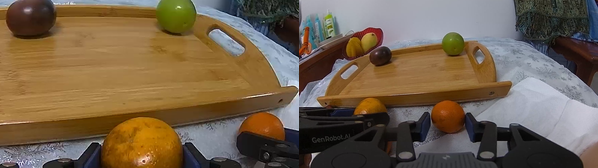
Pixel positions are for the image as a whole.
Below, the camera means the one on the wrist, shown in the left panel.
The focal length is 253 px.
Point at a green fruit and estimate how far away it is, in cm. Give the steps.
Location: (176, 13)
Edge pixels: (155, 14), (196, 14)
Span in pixels = 196 - 155 = 41 px
Actual span ≈ 5.9 cm
Depth = focal length · actual span / span in pixels = 253 · 5.9 / 41 = 36.4 cm
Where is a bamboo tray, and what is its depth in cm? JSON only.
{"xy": [94, 78], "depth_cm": 23.8}
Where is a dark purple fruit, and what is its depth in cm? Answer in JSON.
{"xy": [30, 15], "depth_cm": 26.7}
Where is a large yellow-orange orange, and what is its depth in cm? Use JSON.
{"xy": [142, 157], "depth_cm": 13.1}
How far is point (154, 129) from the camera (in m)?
0.144
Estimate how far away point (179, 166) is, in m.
0.140
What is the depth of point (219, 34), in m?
0.433
